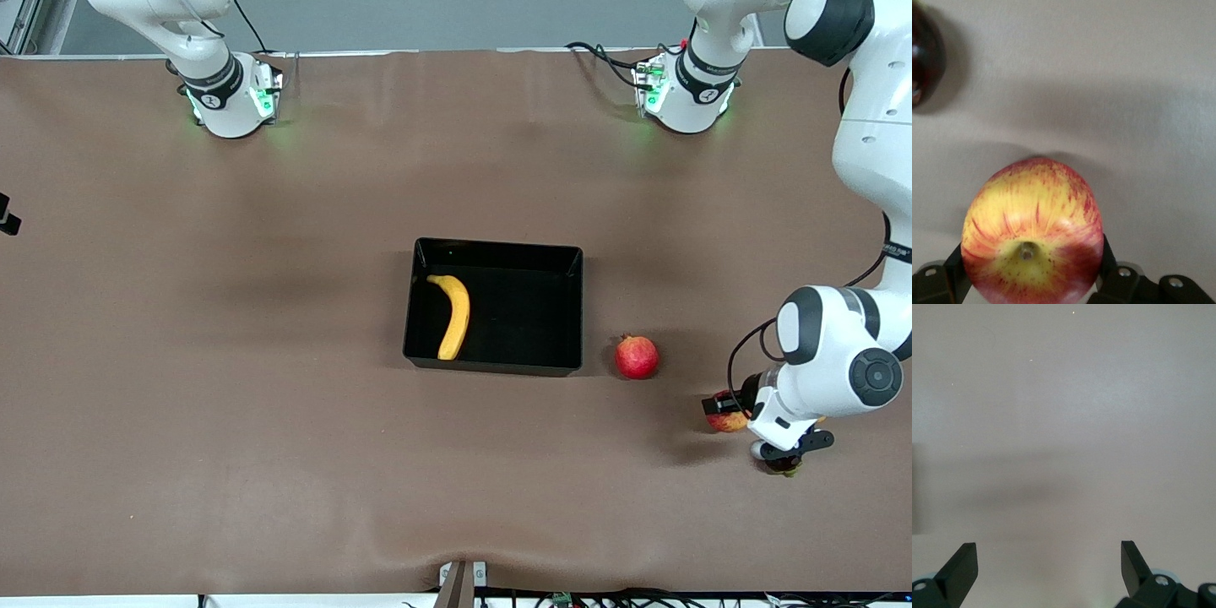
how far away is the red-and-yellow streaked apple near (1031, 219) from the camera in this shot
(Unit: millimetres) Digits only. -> 109
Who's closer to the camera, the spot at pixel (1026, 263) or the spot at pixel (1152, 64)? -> spot at pixel (1026, 263)
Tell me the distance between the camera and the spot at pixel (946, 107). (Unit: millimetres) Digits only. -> 159
